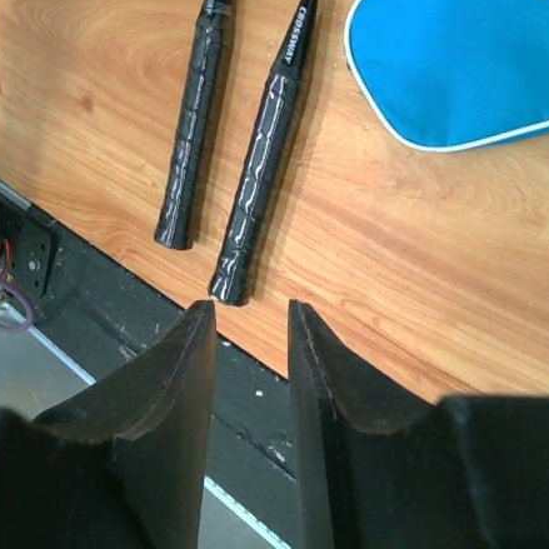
What is the projected distance from the fingertips to the thin black racket shaft at (284, 89) along the approach direction? Use mm.
Approximately 199 mm.
how far forward along the gripper's axis is the blue cover at (512, 43) relative to the finger tips
Use mm.
Approximately 156 mm.
Exercise: find the lateral displacement from the fingertips to the thin black racket shaft at (284, 89). Use mm.
25 mm to the right.
